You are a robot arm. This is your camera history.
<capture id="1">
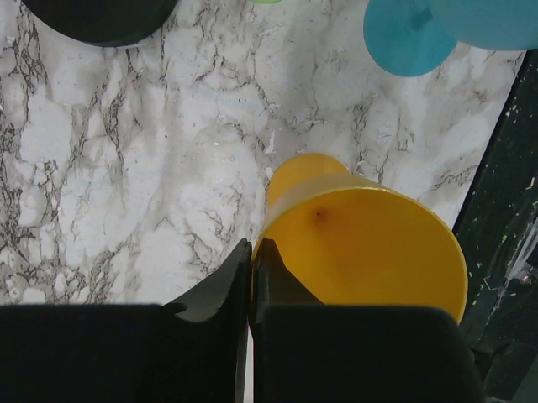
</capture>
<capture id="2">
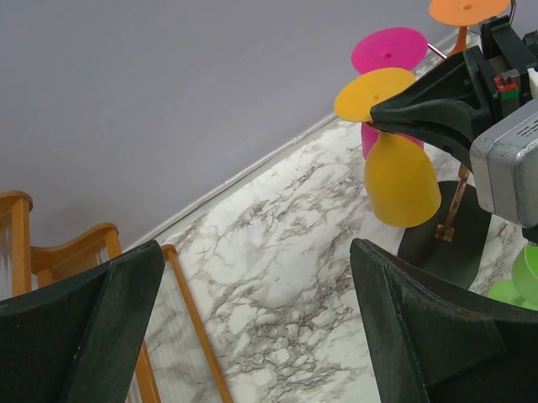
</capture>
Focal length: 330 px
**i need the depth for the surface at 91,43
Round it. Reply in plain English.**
Looks like 46 cm.

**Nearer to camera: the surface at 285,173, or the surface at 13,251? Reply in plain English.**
I'd say the surface at 13,251.

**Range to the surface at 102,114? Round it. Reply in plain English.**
53 cm from the camera.

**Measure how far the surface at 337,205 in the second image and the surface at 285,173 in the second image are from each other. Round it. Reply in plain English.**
It comes to 15 cm.

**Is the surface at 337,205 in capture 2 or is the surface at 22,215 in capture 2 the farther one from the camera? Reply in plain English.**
The surface at 337,205 in capture 2 is further away.

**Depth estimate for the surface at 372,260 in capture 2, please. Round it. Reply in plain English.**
Close to 12 cm.

